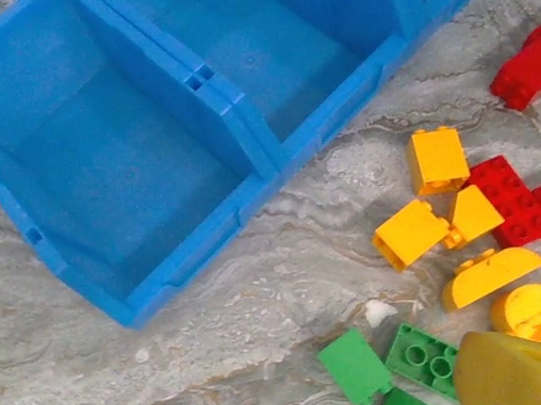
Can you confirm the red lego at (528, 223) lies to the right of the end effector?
Yep.
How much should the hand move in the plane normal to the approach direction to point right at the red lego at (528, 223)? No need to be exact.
Right by 22 cm, then down by 10 cm.
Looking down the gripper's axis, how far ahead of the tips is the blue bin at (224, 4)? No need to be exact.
Roughly 43 cm.
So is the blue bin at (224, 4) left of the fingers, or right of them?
Right.
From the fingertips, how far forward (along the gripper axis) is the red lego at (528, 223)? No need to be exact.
Roughly 22 cm.
